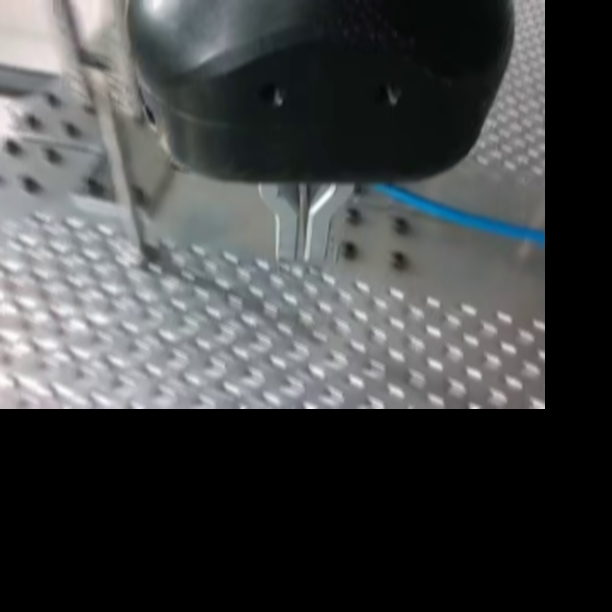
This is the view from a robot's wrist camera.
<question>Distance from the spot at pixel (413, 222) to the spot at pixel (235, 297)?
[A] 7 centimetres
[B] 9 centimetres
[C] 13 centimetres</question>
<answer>[C] 13 centimetres</answer>
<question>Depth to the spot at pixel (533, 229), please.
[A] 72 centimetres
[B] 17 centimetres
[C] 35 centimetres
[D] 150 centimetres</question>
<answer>[C] 35 centimetres</answer>
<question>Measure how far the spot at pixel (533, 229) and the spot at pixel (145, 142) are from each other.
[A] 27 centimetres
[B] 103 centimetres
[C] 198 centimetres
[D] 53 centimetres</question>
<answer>[A] 27 centimetres</answer>
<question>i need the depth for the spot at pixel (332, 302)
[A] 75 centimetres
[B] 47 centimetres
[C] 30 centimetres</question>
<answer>[C] 30 centimetres</answer>
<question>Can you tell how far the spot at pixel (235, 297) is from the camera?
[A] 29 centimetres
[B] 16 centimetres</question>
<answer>[A] 29 centimetres</answer>
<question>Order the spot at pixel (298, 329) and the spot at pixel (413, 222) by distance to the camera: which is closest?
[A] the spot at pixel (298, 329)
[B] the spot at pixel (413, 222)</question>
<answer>[A] the spot at pixel (298, 329)</answer>
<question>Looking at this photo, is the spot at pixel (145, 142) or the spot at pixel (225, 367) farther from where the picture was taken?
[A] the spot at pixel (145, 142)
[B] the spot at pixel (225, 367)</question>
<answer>[A] the spot at pixel (145, 142)</answer>
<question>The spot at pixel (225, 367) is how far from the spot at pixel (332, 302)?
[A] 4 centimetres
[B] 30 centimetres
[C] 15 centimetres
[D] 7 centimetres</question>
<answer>[D] 7 centimetres</answer>
